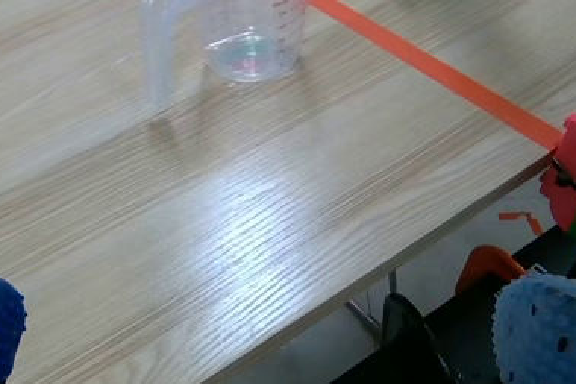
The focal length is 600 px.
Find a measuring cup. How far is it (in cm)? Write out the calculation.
Position in the image: (249, 46)
Endpoints: (143, 17), (303, 7)
Span in pixels = sqrt((303 - 143)**2 + (17 - 7)**2) = 160 px
Real span ~ 11.0 cm
Depth = focal length * real span / span in pixels = 600 * 11.0 / 160 = 41.2 cm
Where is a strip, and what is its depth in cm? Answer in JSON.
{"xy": [532, 126], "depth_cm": 39.0}
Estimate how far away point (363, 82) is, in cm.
43.4
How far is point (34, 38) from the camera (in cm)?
51.4
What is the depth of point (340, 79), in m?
0.438
